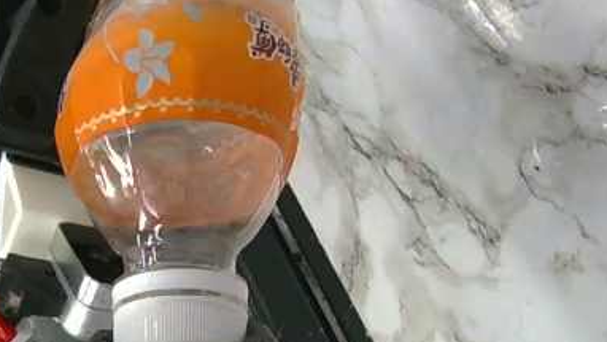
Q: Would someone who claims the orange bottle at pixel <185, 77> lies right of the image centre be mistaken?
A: Yes
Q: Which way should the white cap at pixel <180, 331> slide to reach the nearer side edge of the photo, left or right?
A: Left
